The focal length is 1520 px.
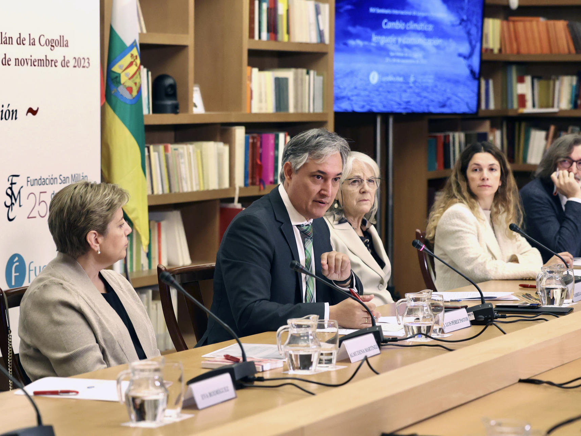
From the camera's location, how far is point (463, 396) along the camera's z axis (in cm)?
296

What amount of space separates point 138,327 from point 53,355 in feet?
2.22

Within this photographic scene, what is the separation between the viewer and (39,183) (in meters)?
6.08

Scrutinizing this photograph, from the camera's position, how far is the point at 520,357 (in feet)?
10.8

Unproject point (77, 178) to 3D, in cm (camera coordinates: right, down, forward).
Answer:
(-89, -17, 638)

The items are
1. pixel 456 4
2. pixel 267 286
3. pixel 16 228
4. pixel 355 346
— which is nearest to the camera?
pixel 355 346

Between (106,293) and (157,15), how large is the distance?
351 centimetres

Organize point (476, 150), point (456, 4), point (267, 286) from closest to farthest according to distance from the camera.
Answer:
point (267, 286) → point (476, 150) → point (456, 4)

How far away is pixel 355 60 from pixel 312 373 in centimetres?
648

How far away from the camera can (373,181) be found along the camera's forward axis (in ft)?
20.6

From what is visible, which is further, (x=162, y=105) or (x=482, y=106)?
(x=482, y=106)

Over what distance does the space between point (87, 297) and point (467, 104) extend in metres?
7.27

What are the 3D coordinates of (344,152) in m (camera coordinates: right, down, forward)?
(0.18, -0.21, 5.01)

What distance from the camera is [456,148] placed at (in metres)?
11.8

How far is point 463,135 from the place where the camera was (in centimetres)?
1191

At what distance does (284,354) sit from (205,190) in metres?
4.61

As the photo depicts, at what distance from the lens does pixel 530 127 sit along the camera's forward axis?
1238 centimetres

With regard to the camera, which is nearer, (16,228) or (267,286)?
(267,286)

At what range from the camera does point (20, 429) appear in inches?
86.3

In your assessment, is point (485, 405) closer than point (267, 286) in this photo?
Yes

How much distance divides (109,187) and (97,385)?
144cm

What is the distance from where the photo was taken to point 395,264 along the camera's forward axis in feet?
38.7

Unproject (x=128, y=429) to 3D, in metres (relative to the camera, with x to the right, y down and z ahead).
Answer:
(-0.27, 0.36, 2.57)
